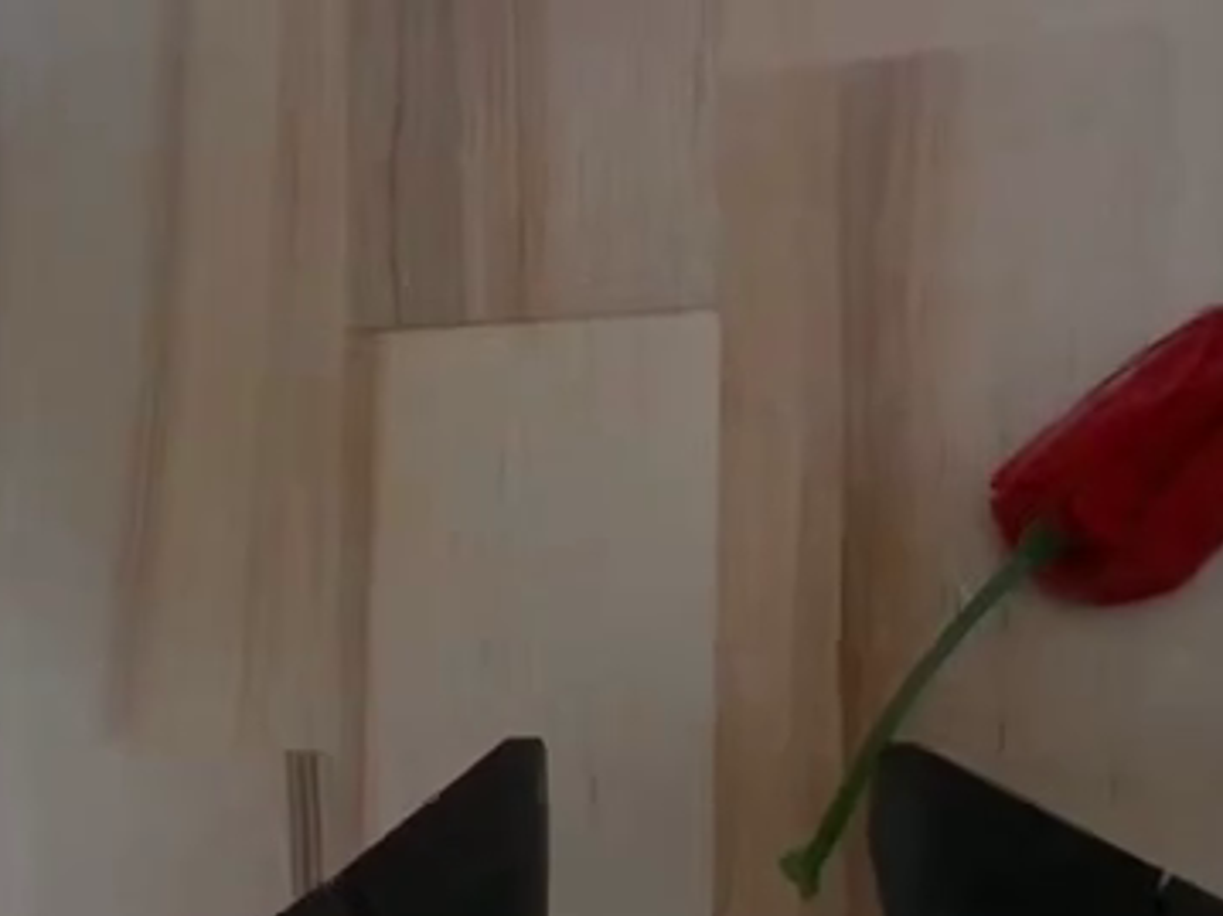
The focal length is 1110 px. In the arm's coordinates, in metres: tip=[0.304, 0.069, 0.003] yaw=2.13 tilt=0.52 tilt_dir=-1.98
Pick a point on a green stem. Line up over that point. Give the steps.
Green stem: pixel (924, 675)
Going straight down, the gripper lands at: (738, 791)
Offset right in the picture ≈ 0.021 m
Offset up in the picture ≈ 0.013 m
Picture right, in the arm's axes = (cos(yaw), sin(yaw)) = (cos(2.13), sin(2.13)) = (-0.531, 0.848)
Picture up, in the arm's axes = (-sin(yaw), cos(yaw)) = (-0.848, -0.531)
Move = offset right × picture right + offset up × picture up = 0.021 × (-0.531, 0.848) + 0.013 × (-0.848, -0.531) = (-0.022, 0.011) m
New position = tip + move = (0.304, 0.069) + (-0.022, 0.011) = (0.282, 0.080) m
Length of the move = √((-0.022)² + 0.011²) = 0.025 m
Lined up to begin with (within 0.02 m)? 0.025 ≥ 0.02, so no
